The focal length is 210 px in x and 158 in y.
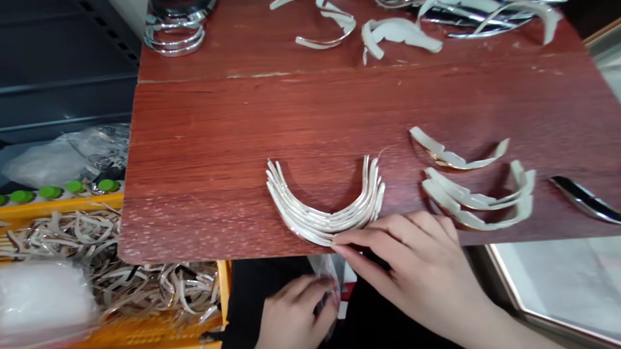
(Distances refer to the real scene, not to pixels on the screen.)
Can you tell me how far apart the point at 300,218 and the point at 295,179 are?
2.27 inches

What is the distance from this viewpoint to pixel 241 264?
0.350 meters

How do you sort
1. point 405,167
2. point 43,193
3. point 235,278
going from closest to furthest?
point 405,167
point 235,278
point 43,193

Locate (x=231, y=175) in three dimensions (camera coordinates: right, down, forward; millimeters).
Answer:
(-87, 2, 219)

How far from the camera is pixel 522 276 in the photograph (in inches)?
29.86

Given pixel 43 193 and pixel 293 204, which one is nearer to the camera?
pixel 293 204

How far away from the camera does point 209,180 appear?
21.3 centimetres

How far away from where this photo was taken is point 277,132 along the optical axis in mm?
246

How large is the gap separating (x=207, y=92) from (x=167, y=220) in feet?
0.693

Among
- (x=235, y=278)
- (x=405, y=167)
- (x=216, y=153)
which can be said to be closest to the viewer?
(x=216, y=153)

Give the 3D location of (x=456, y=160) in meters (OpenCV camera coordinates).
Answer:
(0.144, -0.018, 0.239)

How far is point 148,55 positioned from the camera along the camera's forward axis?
0.868 ft

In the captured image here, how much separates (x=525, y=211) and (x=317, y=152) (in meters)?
0.211

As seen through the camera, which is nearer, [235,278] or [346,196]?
[346,196]

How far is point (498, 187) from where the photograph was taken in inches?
10.18

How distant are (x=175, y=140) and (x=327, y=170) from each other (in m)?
0.181

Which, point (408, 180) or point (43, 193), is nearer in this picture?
point (408, 180)

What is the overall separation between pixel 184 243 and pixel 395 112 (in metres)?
0.299

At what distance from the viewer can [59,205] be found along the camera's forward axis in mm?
453

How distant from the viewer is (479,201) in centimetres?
22.4

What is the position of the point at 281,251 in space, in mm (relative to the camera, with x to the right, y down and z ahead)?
(-29, 101, 194)

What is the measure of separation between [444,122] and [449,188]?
110 mm

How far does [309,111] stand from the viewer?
0.260 m
